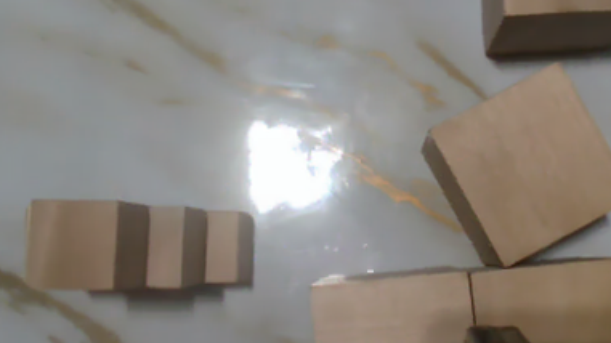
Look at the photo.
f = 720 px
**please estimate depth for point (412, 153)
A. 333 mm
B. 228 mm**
A

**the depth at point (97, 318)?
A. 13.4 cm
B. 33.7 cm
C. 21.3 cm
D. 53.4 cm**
B

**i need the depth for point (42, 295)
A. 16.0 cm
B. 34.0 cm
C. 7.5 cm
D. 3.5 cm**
B

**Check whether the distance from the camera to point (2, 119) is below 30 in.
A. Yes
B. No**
A

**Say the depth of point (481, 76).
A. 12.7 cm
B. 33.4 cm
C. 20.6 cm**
B

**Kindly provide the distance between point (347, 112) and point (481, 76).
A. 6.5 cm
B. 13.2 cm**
A

